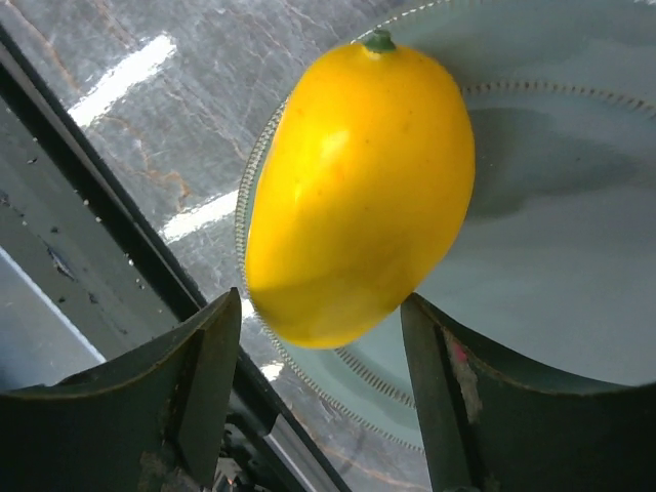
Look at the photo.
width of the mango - 10.3 cm.
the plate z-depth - 14.6 cm.
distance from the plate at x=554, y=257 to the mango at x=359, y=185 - 8.9 cm.
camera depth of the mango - 10.3 cm.
